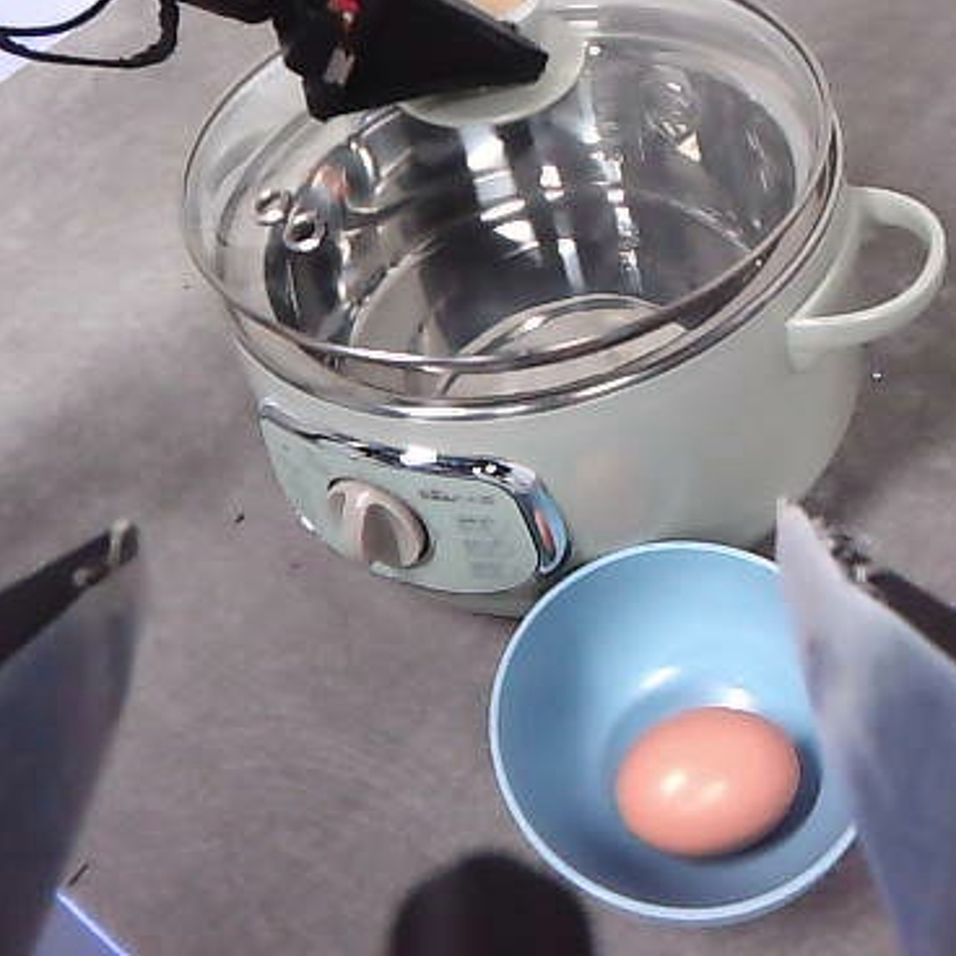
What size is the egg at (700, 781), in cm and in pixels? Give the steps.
Actual size: about 5.6 cm
Endpoints: (616, 781), (798, 781)
Size in pixels = 798 - 616 = 182 px
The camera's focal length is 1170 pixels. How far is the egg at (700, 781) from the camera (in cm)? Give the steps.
Depth = focal length * actual size / size in pixels = 1170 * 5.6 / 182 = 36.0 cm
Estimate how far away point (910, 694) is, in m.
0.103
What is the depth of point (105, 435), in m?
0.587
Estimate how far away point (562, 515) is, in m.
0.382
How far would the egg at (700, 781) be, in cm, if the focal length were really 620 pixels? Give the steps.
Depth = focal length * actual size / size in pixels = 620 * 5.6 / 182 = 19.1 cm
